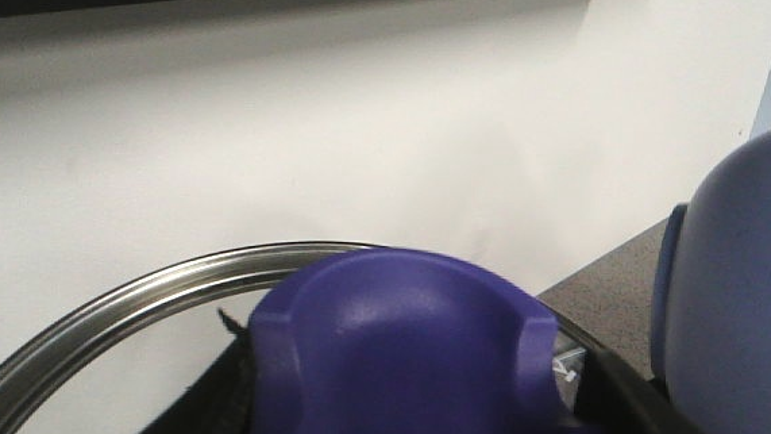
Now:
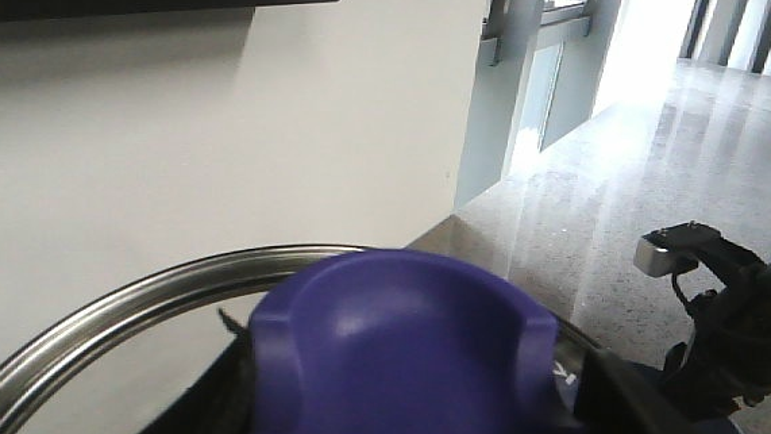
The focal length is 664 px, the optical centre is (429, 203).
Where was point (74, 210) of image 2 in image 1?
[460, 136]
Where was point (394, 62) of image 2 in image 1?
[711, 11]
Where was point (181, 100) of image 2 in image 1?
[541, 45]
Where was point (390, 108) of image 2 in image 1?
[700, 59]
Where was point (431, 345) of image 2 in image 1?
moved
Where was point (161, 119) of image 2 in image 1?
[525, 62]
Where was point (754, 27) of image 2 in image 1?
out of view
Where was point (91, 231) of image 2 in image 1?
[467, 156]
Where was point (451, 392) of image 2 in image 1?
moved
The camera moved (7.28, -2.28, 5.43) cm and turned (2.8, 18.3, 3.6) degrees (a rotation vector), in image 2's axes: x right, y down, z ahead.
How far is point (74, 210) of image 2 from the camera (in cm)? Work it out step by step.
Match in image 1: (460, 136)
Lens distortion: small
Corrected for the turn = (460, 136) rotated by (-2.8, -18.3, -3.6) degrees = (240, 172)
Shift in x = 240 − 74 = 166 px
Pixels from centre = 240 − 429 = -189 px
Depth = (focal length × move right − pixels from centre × move ahead) ÷ shift = (664 × 7.28 − (-189) × 5.43) ÷ 166 = (4833.92 − (-1026.27)) ÷ 166 = 5860.19 ÷ 166 = 35.3 cm
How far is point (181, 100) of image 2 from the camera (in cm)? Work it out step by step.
Match in image 1: (541, 45)
Lens distortion: small
Corrected for the turn = (541, 45) rotated by (-2.8, -18.3, -3.6) degrees = (318, 79)
Shift in x = 318 − 181 = 137 px
Pixels from centre = 318 − 429 = -111 px
Depth = (focal length × move right − pixels from centre × move ahead) ÷ shift = (664 × 7.28 − (-111) × 5.43) ÷ 137 = (4833.92 − (-602.73)) ÷ 137 = 5436.65 ÷ 137 = 39.7 cm
